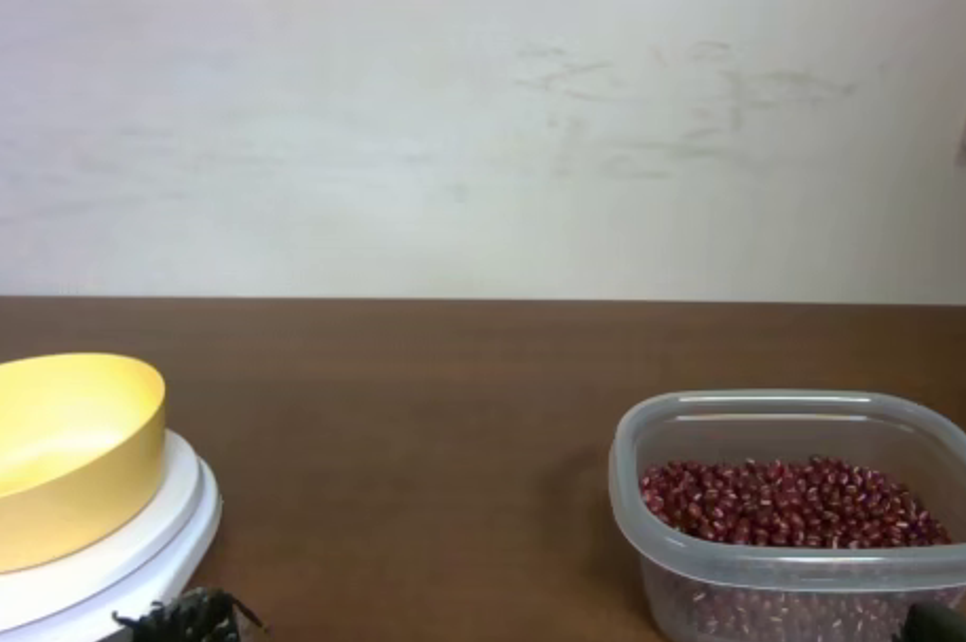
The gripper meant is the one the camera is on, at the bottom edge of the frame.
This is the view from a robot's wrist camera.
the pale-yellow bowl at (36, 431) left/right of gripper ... Left
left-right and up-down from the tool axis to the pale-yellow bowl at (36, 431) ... Left by 0.271 m; down by 0.094 m
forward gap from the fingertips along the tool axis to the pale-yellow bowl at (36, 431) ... 0.225 m
